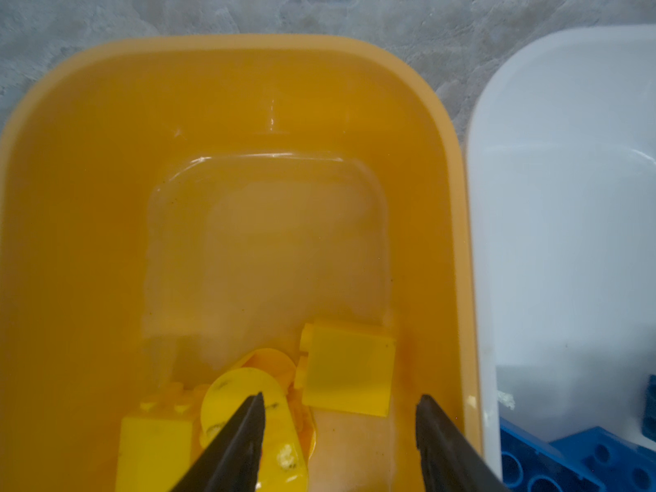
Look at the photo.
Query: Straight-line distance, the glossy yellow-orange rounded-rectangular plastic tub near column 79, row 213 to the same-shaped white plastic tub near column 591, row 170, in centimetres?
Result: 26.3 centimetres
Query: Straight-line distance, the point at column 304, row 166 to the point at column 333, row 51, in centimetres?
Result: 6.5 centimetres
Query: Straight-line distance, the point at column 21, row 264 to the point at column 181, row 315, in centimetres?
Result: 6.7 centimetres
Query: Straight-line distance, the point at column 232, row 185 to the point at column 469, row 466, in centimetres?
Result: 15.4 centimetres
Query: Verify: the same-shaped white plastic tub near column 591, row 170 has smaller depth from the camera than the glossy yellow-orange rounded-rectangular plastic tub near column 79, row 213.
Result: no
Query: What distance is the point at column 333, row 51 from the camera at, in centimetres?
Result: 10.0 centimetres
